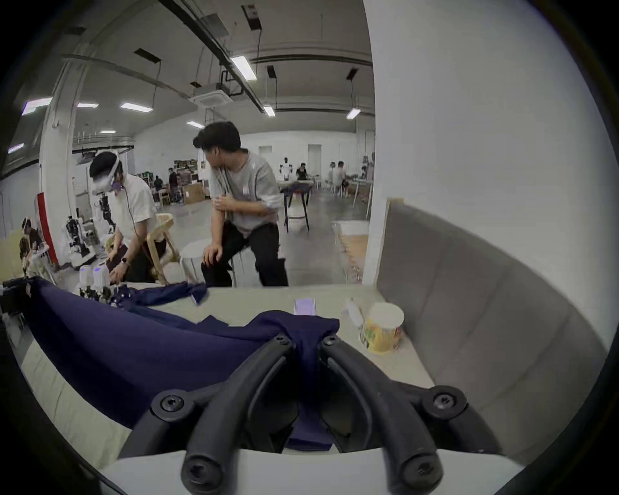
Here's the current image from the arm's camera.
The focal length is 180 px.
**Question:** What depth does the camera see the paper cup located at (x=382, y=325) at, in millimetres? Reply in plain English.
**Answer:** Roughly 429 millimeters from the viewpoint.

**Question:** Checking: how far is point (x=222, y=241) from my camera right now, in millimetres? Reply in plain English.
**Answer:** Looks like 1010 millimeters.

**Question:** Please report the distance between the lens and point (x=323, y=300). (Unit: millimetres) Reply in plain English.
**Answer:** Roughly 687 millimeters.

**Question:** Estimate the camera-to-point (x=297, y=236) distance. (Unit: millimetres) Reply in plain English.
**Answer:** Around 2801 millimeters.

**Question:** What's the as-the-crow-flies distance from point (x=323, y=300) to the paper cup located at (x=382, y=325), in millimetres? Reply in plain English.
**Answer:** Around 292 millimeters.

